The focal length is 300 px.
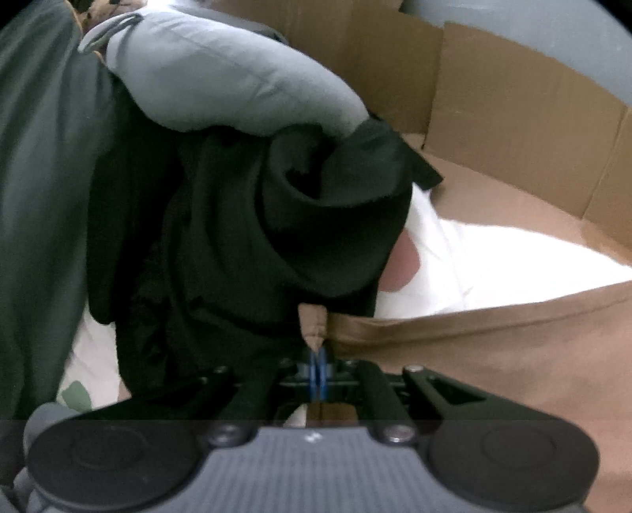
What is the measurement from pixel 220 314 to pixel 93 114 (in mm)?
194

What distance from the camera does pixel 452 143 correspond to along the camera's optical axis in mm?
374

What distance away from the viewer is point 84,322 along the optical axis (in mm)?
202

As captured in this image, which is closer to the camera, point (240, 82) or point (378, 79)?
point (240, 82)

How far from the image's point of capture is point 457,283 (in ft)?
0.71

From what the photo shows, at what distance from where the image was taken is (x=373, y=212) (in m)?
0.16

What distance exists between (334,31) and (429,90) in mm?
157

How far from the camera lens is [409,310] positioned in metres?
0.20

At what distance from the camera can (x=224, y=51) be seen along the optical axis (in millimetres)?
146

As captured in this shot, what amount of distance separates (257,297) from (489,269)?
0.21m

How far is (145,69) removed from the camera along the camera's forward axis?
0.14 metres

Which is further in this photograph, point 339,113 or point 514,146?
point 514,146

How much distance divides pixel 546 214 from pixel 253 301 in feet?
1.41

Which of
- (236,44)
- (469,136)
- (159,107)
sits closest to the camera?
(236,44)

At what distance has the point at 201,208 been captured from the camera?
170 mm

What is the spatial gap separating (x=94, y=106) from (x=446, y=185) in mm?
414

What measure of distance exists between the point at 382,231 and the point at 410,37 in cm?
31.7

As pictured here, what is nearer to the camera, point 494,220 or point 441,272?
point 441,272

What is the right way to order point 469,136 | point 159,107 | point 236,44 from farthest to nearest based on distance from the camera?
point 469,136 → point 159,107 → point 236,44

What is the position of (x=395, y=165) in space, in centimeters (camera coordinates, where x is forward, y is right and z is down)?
(16.8, 5.1, -7.2)

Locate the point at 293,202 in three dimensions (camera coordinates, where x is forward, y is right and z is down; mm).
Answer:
(155, -11, -42)

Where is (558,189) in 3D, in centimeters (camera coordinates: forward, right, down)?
(31.9, 37.9, -14.1)

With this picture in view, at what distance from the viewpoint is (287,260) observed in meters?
0.16
